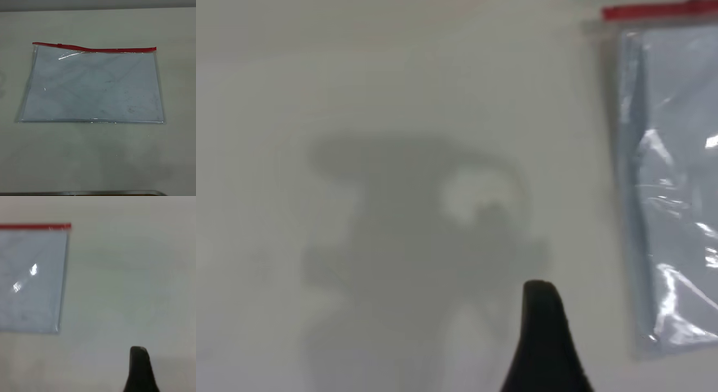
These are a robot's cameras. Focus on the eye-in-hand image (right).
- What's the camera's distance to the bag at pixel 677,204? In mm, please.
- It's roughly 324 millimetres from the lens.
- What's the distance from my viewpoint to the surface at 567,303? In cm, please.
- The camera is 31.8 centimetres from the surface at 567,303.
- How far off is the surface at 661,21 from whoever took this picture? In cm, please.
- Estimated at 31.7 centimetres.
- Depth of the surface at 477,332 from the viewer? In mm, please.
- Approximately 310 millimetres.
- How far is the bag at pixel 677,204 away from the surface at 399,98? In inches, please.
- Close to 7.4 inches.
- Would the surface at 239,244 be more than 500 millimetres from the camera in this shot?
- no
